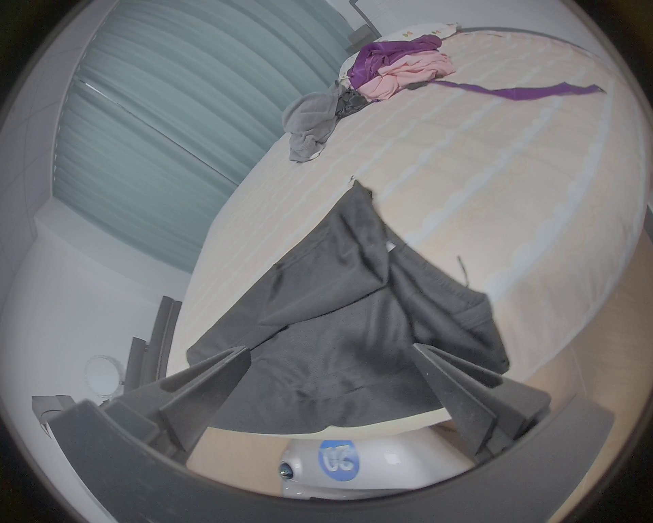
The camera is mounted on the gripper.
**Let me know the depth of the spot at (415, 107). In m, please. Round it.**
0.23 meters.

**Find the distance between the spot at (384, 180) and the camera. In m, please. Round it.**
0.20 meters.

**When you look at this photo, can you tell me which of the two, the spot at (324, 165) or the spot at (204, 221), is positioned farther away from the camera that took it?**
The spot at (204, 221).

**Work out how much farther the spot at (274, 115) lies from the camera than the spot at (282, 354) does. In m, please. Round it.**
0.99 meters.

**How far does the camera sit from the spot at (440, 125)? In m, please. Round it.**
0.18 meters.

